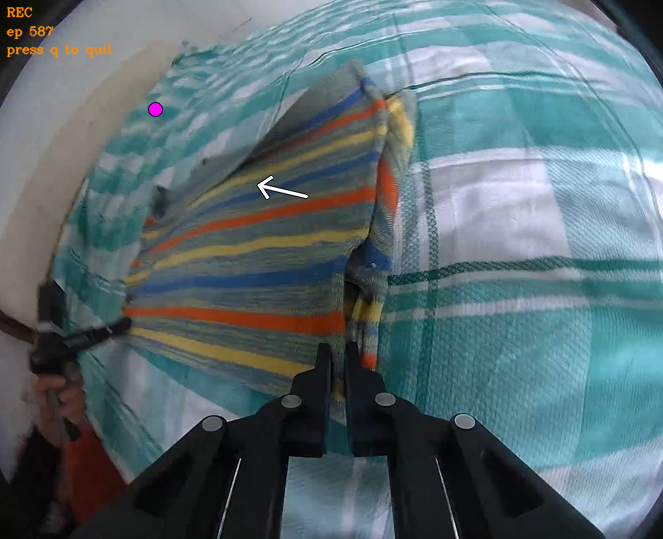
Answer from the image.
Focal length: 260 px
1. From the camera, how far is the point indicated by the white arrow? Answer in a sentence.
From the viewpoint of this photo, the point indicated by the white arrow is 7.2 inches away.
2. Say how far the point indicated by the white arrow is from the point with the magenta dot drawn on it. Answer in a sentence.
The distance separating the point indicated by the white arrow and the point with the magenta dot drawn on it is roughly 39.0 inches.
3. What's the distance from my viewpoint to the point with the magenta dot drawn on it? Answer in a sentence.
From the look of it, the point with the magenta dot drawn on it is 24.7 inches from the camera.
